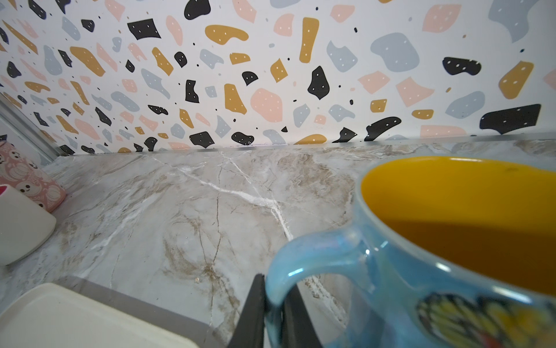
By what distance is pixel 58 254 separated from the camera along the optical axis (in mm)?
278

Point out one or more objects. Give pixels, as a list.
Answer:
- mug (451, 240)

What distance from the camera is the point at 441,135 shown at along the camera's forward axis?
0.29 meters

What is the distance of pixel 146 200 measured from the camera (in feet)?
1.05

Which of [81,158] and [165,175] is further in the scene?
[81,158]

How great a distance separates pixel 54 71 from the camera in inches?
16.03

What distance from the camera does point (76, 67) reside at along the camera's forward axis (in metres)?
0.39

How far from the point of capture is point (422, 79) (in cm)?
25.7

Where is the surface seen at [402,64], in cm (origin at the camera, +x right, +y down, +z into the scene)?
(16.8, -13.1, 25.3)

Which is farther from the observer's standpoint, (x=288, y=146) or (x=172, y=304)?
(x=288, y=146)

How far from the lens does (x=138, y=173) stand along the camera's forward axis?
0.39 m

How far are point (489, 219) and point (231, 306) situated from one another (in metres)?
0.19

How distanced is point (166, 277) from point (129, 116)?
14.99 inches

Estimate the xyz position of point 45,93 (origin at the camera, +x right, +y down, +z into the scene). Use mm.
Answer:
(-533, -173, 454)

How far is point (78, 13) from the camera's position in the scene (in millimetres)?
319

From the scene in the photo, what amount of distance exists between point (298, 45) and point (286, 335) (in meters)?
0.30

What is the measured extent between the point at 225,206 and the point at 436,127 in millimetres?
326

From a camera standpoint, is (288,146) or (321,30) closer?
(321,30)
